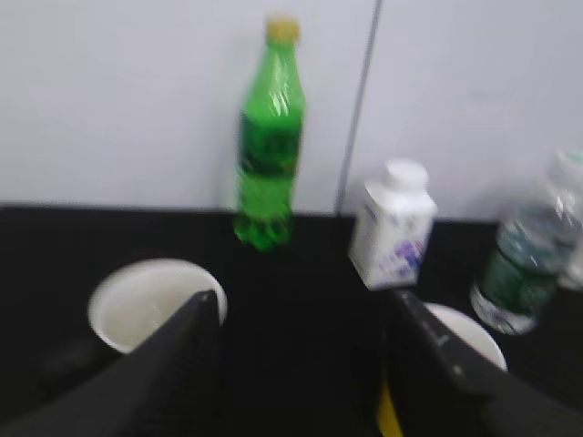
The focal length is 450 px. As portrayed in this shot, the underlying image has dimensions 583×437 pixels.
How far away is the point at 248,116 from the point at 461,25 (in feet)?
0.768

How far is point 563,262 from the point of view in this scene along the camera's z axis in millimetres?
368

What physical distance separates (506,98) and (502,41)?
6.5 cm

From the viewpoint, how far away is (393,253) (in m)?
0.426

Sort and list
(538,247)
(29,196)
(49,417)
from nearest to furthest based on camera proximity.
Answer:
(49,417) < (538,247) < (29,196)

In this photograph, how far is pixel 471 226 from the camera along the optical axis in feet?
1.821

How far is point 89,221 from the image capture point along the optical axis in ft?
1.623

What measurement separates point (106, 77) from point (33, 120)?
9.4cm

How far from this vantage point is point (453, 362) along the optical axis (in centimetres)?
7.7

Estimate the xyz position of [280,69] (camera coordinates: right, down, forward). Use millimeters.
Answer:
(-10, -116, 390)

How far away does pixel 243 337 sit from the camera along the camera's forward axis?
1.221 feet

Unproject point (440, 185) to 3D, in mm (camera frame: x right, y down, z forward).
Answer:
(183, -23, 552)

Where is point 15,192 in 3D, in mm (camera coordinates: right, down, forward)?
(-311, -13, 510)

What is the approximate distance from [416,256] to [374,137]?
150 mm

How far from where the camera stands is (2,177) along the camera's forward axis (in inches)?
19.67

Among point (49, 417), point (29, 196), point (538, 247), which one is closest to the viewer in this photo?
point (49, 417)

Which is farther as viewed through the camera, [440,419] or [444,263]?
[444,263]

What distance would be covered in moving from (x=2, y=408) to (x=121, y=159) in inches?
10.65

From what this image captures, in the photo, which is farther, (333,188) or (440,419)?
(333,188)

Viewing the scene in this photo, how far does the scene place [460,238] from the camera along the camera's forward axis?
0.529m

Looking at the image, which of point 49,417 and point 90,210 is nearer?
point 49,417

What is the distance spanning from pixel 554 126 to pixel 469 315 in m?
0.257

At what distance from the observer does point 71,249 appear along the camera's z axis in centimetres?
45.1
